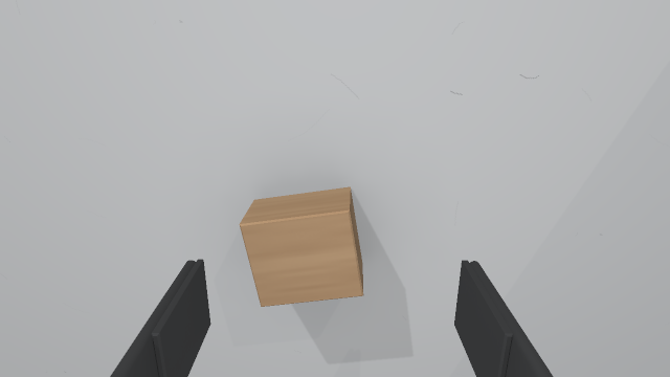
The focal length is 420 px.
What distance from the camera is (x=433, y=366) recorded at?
0.627 ft

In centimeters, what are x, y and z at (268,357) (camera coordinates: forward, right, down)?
(19.4, -3.1, 7.8)

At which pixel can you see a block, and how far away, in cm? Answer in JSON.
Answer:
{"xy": [304, 247], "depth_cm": 14.6}

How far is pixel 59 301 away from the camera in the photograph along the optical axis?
18.8cm

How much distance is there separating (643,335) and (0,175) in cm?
27.6

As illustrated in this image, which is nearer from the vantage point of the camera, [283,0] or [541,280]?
[283,0]

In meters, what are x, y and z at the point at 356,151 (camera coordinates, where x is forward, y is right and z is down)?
(0.157, 0.008, -0.014)

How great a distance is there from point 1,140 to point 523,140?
19.9cm

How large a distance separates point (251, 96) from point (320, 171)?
37mm

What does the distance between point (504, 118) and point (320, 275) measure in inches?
3.41

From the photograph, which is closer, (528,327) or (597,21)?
(597,21)

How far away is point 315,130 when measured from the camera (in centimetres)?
15.5

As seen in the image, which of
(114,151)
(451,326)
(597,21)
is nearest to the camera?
(597,21)

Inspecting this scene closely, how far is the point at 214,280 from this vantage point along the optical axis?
0.180 metres

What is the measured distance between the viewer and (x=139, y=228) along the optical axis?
17.3 cm

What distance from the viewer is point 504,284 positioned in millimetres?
174

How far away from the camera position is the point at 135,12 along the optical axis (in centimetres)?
14.4

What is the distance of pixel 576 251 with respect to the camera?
168mm
